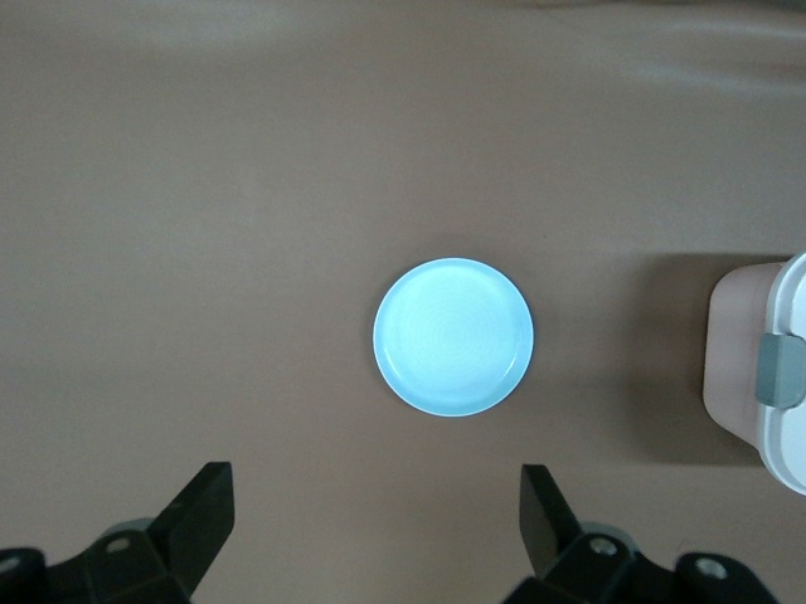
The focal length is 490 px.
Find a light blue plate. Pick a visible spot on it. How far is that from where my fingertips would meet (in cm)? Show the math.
Where the fingertips would meet: pixel (376, 491), depth ≈ 16.4 cm
Light blue plate: pixel (455, 332), depth ≈ 58.1 cm
Ahead = object depth − fingertip depth = 58.1 − 16.4 = 41.7 cm
Right of the fingertips ≈ 6.8 cm
Down from the fingertips ≈ -3.2 cm
Total distance = √(ahead² + right² + down²) = √(41.7² + 6.8² + (-3.2)²) = 42.4 cm
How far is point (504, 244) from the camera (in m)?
0.578
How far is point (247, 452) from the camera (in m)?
0.598
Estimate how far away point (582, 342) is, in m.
0.587
